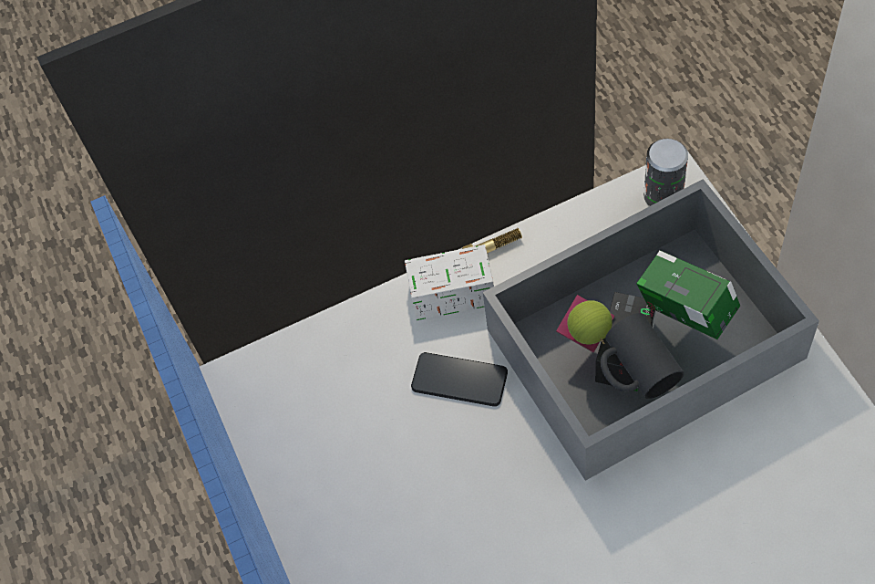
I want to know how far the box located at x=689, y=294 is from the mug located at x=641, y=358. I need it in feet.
approx. 0.4 feet
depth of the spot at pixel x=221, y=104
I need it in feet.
approx. 7.0 feet
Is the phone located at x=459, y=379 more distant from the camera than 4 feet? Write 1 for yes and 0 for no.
1
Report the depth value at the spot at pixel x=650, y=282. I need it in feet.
approx. 6.3 feet
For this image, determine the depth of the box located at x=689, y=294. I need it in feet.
approx. 6.2 feet
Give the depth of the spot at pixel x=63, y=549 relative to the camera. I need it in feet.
approx. 9.2 feet
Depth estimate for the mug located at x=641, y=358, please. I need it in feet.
approx. 6.1 feet
